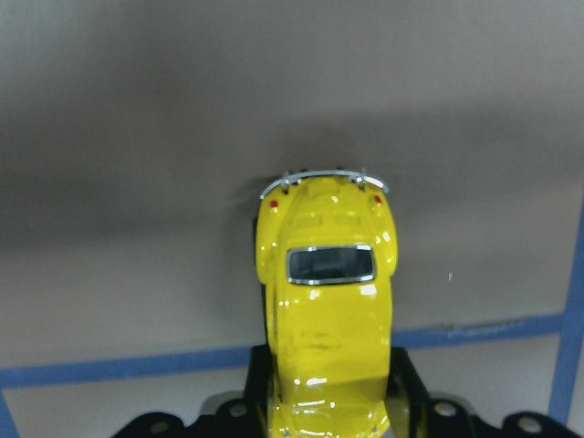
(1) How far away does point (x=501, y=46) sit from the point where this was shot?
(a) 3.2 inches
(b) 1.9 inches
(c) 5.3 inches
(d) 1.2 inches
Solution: c
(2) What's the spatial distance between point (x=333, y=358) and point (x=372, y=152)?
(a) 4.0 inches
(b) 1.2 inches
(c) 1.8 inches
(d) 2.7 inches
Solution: d
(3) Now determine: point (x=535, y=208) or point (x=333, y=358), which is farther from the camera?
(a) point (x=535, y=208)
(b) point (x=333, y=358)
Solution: a
